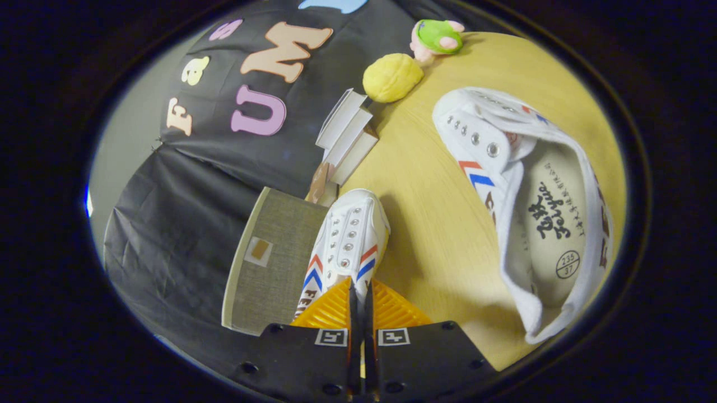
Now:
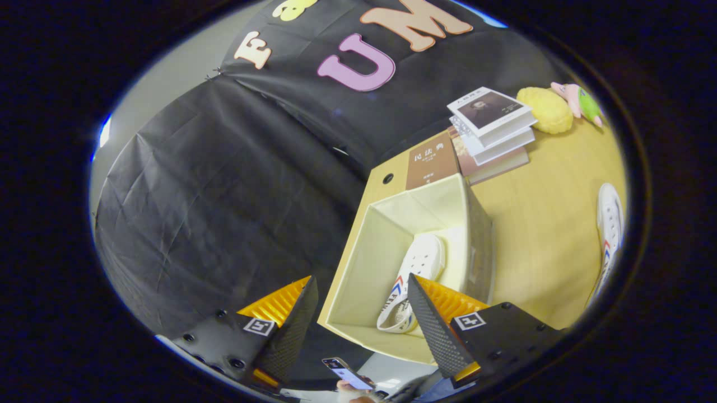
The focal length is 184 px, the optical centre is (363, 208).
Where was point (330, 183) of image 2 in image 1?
hidden
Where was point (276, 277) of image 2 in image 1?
hidden
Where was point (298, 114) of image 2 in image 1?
[231, 170]
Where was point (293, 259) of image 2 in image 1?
hidden
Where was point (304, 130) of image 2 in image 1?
[239, 183]
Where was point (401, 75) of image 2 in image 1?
[293, 108]
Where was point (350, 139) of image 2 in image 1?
[277, 180]
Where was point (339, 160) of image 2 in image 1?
hidden
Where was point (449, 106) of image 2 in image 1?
[324, 123]
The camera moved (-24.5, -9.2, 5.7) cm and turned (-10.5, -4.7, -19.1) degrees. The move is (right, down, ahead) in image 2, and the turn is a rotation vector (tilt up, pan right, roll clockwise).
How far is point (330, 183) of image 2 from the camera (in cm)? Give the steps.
Match in image 1: hidden, so can't triangulate
Depth by eye ~ 92.6 cm
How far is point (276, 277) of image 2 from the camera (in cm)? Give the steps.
Match in image 1: hidden, so can't triangulate
Depth by eye ~ 62.4 cm
